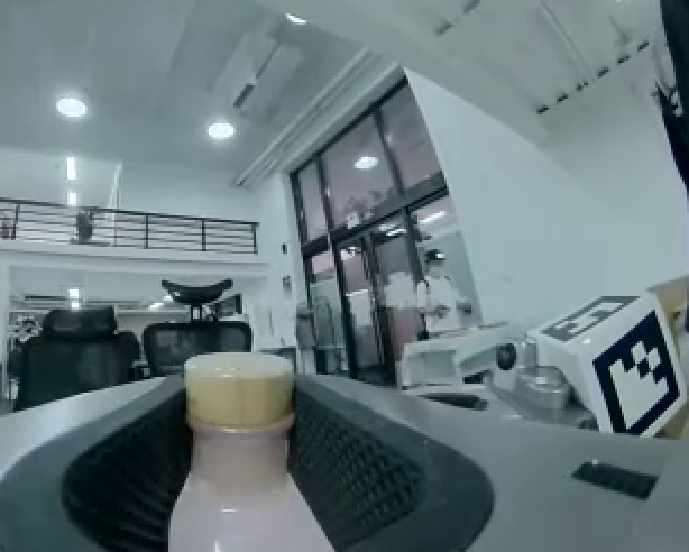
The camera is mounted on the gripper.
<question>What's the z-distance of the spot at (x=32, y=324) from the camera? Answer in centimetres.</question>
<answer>420.5 centimetres</answer>
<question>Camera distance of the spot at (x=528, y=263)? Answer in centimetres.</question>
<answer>381.8 centimetres</answer>
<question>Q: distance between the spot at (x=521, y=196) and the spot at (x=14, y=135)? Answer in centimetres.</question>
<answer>878.8 centimetres</answer>
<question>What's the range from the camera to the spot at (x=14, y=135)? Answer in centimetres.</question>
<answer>428.5 centimetres</answer>
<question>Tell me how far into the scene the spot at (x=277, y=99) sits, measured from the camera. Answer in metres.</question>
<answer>5.920 metres</answer>
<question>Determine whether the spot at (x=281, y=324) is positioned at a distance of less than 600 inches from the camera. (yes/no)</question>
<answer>yes</answer>
